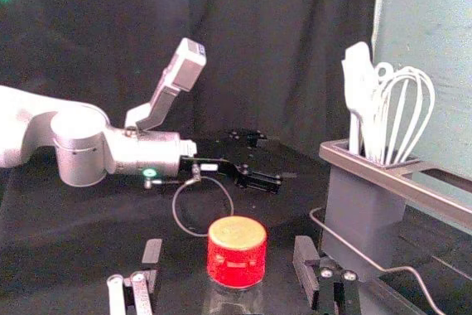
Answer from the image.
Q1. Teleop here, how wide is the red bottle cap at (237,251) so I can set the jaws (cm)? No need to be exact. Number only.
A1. 3

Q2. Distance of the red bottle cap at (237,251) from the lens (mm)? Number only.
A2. 150

